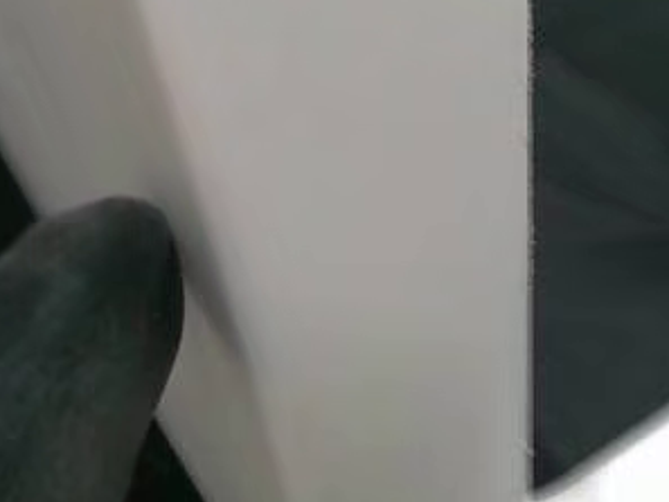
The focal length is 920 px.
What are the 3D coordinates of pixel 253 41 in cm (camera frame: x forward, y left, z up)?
(7.4, 0.7, 1.7)

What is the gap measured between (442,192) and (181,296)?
29 millimetres

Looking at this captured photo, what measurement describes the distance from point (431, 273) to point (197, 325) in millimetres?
29

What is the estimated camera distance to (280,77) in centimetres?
7.7

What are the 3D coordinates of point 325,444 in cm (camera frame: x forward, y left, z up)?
(10.6, 0.1, -2.2)

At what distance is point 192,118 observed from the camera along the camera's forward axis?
3.05 inches

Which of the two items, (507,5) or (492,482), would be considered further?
(492,482)

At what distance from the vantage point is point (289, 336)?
95mm

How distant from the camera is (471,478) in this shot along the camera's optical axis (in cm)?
12.7

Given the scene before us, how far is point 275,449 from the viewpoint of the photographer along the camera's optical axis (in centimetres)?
10.6

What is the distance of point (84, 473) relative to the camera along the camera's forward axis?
2.77 inches

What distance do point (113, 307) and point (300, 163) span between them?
0.02 meters

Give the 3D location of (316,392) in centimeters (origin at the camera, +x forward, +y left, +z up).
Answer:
(10.1, 0.2, -1.5)

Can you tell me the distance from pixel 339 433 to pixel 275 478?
0.01 meters

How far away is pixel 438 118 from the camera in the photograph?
0.09 m

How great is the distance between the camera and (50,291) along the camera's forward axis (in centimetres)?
7.4

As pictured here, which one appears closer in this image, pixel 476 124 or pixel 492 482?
pixel 476 124

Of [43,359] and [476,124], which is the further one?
[476,124]

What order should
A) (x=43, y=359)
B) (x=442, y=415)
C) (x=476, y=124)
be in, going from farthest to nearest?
(x=442, y=415), (x=476, y=124), (x=43, y=359)

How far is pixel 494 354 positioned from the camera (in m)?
0.11

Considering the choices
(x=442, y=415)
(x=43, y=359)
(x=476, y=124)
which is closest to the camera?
(x=43, y=359)

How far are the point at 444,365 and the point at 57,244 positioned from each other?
4.8cm
